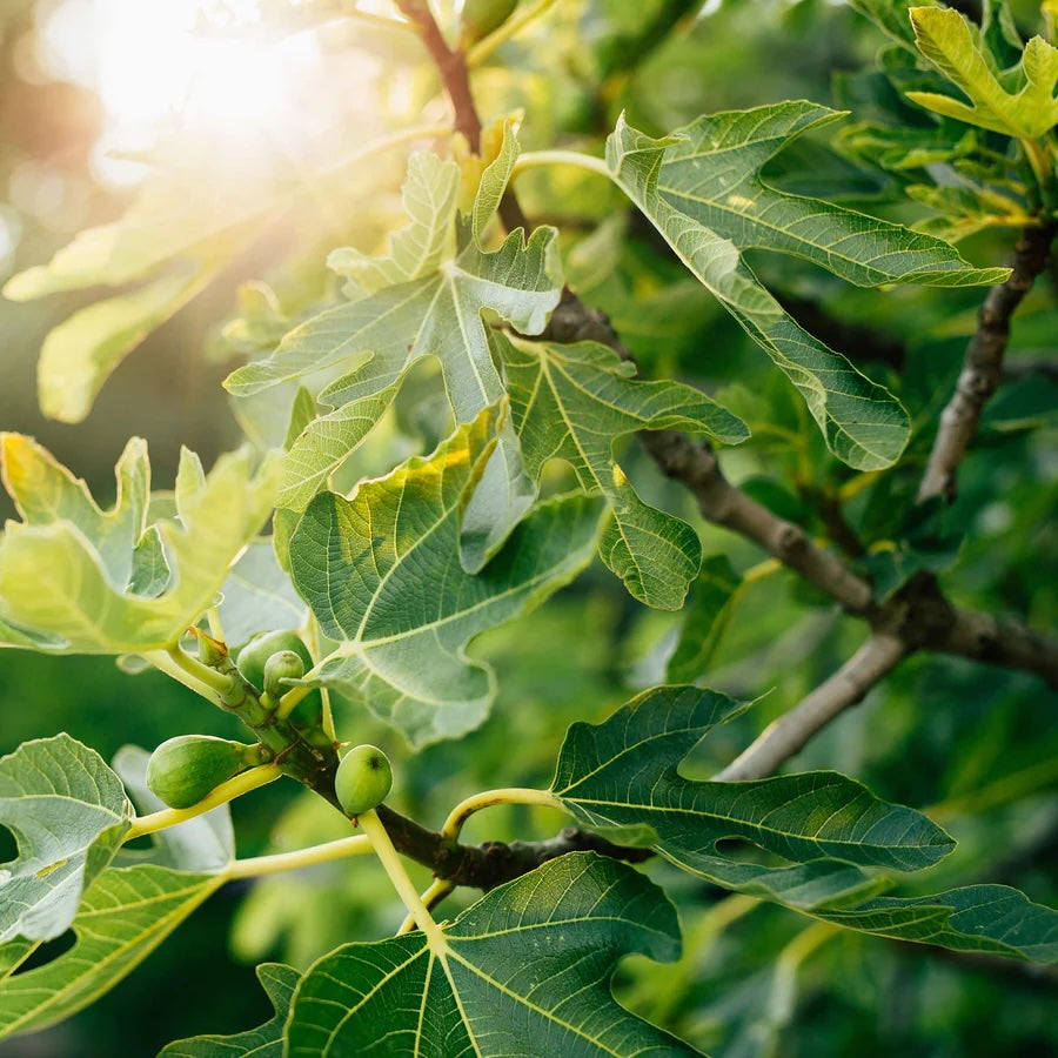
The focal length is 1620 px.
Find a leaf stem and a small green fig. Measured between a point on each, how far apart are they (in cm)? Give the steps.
Leaf stem: pixel (206, 802), depth ≈ 47.8 cm
Small green fig: pixel (195, 767), depth ≈ 46.7 cm
Difference across the image ≈ 1.2 cm
Depth difference = 47.8 - 46.7 = 1.1 cm
Total distance = √(difference across the image² + depth difference²) = √(1.2² + 1.1²) = 1.6 cm
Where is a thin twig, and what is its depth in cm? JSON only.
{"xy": [816, 709], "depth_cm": 58.7}
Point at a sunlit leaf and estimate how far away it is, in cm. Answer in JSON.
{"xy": [412, 332], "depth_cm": 51.3}
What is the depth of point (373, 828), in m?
0.482
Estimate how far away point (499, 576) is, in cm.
44.9
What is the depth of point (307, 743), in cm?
48.7
